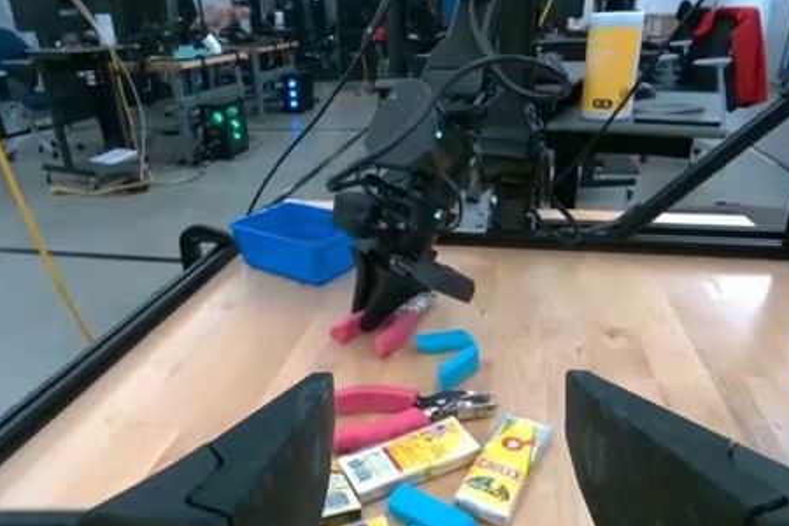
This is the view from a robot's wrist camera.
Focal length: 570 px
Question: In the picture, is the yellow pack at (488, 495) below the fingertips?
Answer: Yes.

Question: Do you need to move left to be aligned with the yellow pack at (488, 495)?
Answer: no

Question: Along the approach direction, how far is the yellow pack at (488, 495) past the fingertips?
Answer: Approximately 18.6 cm.

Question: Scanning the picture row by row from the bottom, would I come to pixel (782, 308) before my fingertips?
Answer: No.

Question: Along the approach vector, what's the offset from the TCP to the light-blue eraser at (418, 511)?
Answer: Approximately 17.9 cm.

